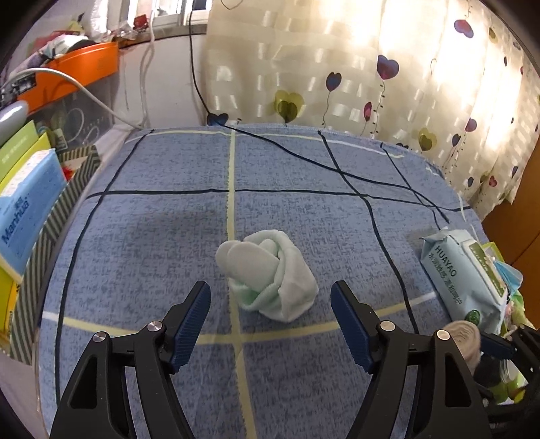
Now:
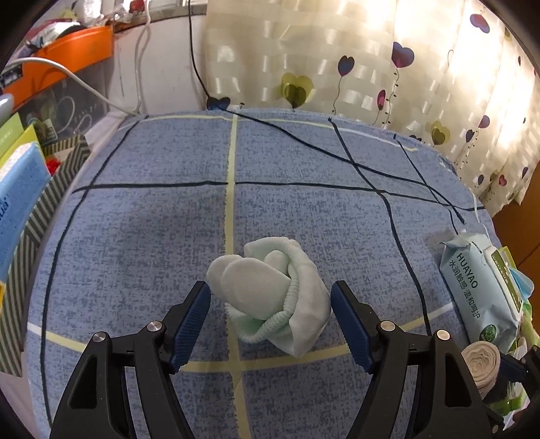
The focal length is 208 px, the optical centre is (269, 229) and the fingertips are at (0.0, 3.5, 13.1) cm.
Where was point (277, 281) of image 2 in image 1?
[269, 259]
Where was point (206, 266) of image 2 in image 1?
[211, 257]
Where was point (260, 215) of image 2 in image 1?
[256, 217]
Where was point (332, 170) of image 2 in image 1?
[319, 178]
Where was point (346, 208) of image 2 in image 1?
[331, 210]
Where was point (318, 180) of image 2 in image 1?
[306, 187]
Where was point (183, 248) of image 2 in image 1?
[192, 243]
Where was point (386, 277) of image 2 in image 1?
[367, 267]
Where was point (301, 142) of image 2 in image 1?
[293, 154]
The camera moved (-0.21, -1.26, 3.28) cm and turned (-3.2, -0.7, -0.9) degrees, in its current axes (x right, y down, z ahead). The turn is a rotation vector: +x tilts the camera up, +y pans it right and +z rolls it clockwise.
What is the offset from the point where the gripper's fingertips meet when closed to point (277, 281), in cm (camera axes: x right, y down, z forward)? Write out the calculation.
Same point in image 1: (269, 259)
Lens distortion: small
Corrected for the turn = (269, 259) rotated by (3.2, 0.7, 0.9) degrees = (271, 247)
Parallax in y = 247 - 281 = -34 px
Pixels from centre = 247 - 229 = 18 px
Depth = (focal length * move down - pixels from centre * move ahead) / parallax = (208 * (-1.26) - 18 * 3.28) / (-34) = (-262.08 - 59.04) / (-34) = -321.12 / (-34) = 9.4 cm
Right of the camera = (x - centre x) * depth / focal length = (277 - 269) * 9.4 / 208 = 0.4 cm
Down from the camera = (y - centre y) * depth / focal length = (281 - 229) * 9.4 / 208 = 2.4 cm
From the fingertips = (right, down, depth) - fingertips = (0.4, 2.4, 9.4) - (0.0, 3.5, 13.1) = (0.4, -1.1, -3.7) cm
Between the fingers? no
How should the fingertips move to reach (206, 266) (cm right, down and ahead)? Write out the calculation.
Same point in image 1: (211, 257)
Lens distortion: small
Corrected for the turn = (211, 257) rotated by (3.2, 0.7, 0.9) degrees = (214, 244)
Parallax in y = 244 - 266 = -22 px
Pixels from centre = 244 - 229 = 15 px
Depth = (focal length * move down - pixels from centre * move ahead) / parallax = (208 * (-1.26) - 15 * 3.28) / (-22) = (-262.08 - 49.2) / (-22) = -311.28 / (-22) = 14.1 cm
Right of the camera ≈ -4.5 cm
Down from the camera ≈ 2.6 cm
From the fingertips = (right, down, depth) - fingertips = (-4.5, 2.6, 14.1) - (0.0, 3.5, 13.1) = (-4.5, -0.9, 1.0) cm
Between the fingers? maybe
